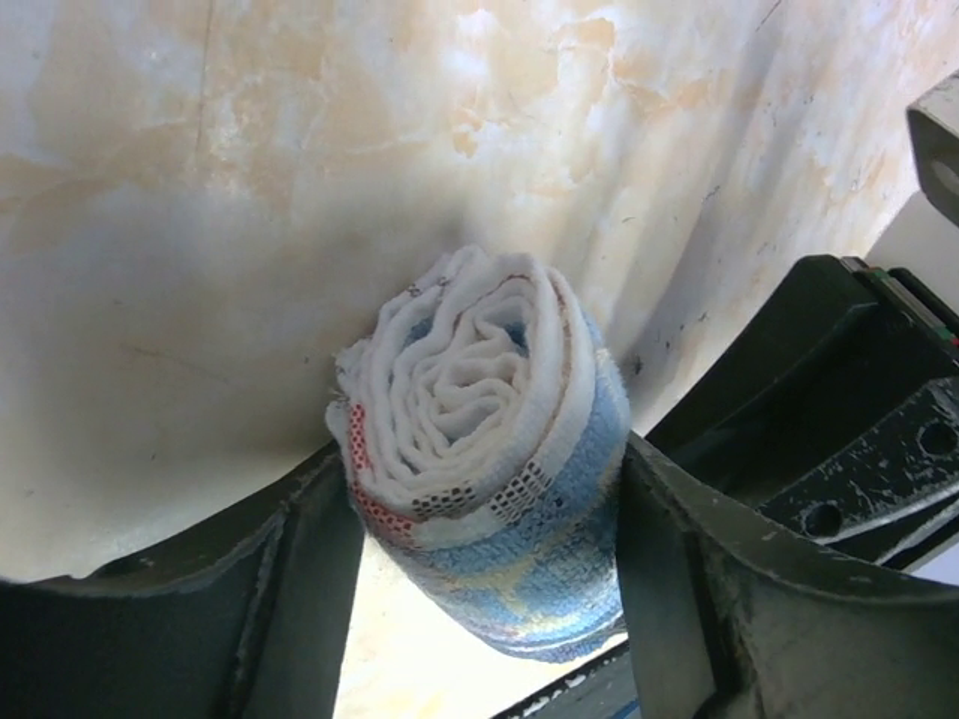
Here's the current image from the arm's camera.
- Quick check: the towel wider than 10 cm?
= Nope.
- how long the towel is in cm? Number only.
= 9.2
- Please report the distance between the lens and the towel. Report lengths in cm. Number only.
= 11.4
